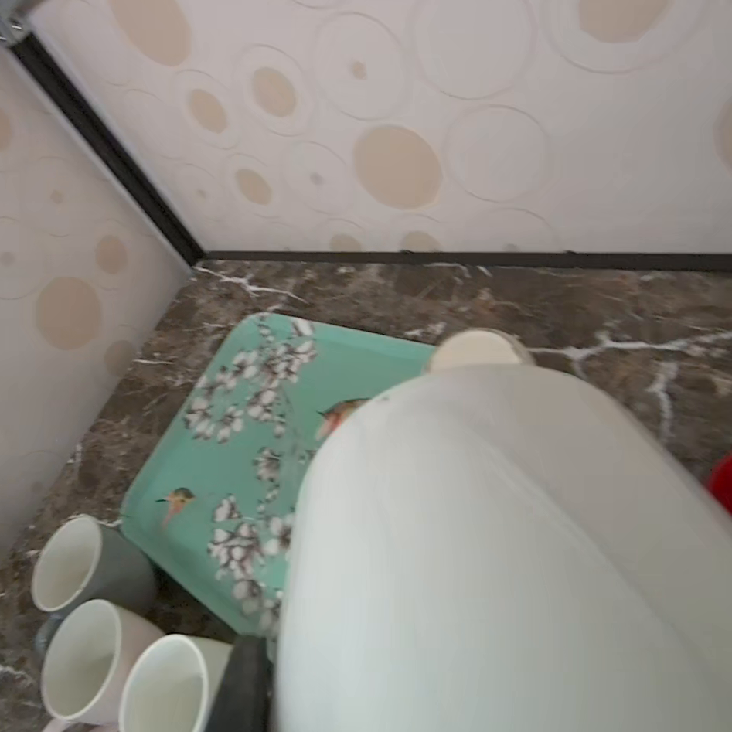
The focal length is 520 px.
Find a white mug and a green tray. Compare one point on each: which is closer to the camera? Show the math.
White mug: at (175, 676), depth ≈ 41.9 cm
Green tray: at (211, 496), depth ≈ 57.0 cm
Depths: 41.9 < 57.0
Closer: white mug
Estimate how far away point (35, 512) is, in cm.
78.4
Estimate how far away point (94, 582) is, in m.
0.46
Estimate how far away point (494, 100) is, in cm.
46.8
